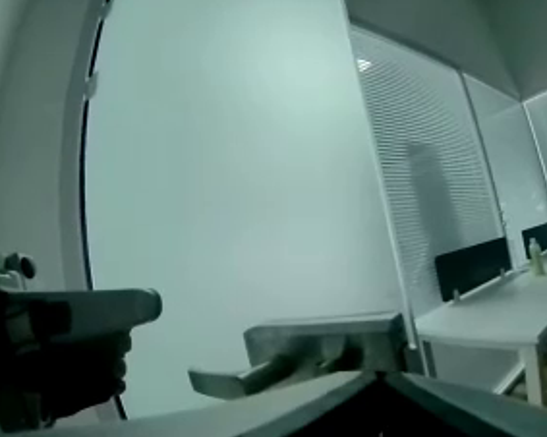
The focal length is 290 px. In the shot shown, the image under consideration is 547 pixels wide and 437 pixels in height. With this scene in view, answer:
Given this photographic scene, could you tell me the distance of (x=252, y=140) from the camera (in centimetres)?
105.5

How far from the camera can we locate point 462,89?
66.58 inches

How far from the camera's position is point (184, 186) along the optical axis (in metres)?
0.956

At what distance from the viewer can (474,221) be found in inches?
56.24

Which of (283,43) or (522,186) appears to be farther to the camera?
(522,186)

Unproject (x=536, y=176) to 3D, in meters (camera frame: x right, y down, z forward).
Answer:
(2.281, -0.406, 1.870)

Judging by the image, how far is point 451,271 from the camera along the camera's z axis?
3.975 feet

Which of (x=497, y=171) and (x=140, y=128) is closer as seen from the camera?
(x=140, y=128)

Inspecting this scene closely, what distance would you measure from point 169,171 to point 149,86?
30.4 cm

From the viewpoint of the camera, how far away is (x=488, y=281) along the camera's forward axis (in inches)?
50.97

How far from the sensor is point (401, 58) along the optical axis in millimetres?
1502

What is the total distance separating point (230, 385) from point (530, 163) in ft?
9.429

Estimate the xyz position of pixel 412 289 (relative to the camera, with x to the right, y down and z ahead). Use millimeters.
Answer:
(603, 323, 1175)

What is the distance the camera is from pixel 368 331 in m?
0.175

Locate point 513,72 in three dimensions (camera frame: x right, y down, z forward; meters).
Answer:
(2.251, -1.544, 2.060)

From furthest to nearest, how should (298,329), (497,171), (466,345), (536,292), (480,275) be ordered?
(497,171)
(480,275)
(536,292)
(466,345)
(298,329)

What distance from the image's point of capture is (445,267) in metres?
1.202

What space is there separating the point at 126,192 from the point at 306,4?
1.150 metres

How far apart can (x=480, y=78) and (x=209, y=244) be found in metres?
2.329

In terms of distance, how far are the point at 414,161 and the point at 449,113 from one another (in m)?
0.583

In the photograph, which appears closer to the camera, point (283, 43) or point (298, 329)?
point (298, 329)

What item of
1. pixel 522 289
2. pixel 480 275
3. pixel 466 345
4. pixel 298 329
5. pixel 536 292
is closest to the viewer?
pixel 298 329
